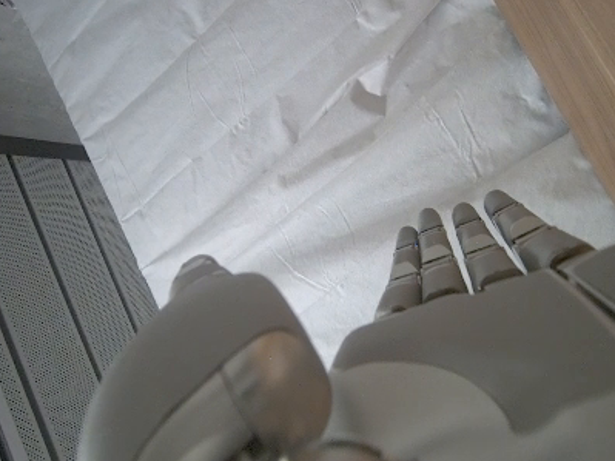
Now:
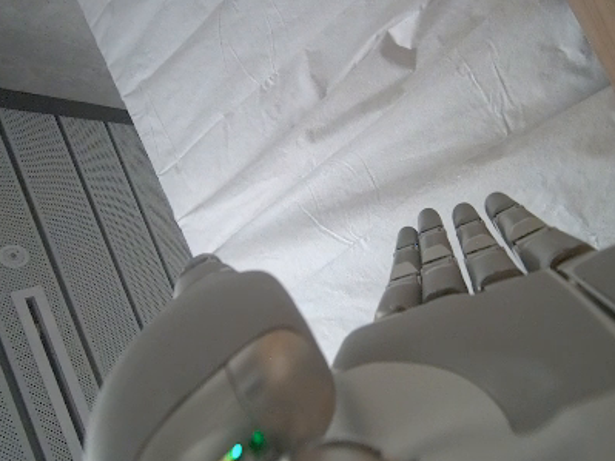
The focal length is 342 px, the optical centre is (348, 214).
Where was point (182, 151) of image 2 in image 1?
[147, 197]
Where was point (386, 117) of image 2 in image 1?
[358, 162]
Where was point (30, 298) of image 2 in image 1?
out of view
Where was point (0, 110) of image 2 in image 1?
out of view
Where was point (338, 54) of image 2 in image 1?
[309, 99]
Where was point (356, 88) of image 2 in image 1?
[328, 133]
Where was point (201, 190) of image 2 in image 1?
[167, 237]
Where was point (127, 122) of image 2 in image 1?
[89, 162]
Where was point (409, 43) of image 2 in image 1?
[378, 90]
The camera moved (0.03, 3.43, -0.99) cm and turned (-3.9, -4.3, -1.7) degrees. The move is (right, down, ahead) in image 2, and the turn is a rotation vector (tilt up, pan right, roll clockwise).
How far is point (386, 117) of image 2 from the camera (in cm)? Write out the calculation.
Match in image 1: (358, 162)
Lens distortion: small, but non-square pixels can throw off triangulation
Depth by eye ≈ 63.0 cm
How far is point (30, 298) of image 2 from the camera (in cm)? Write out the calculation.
Match in image 1: out of view, so can't triangulate
Depth by eye ≈ 108.2 cm
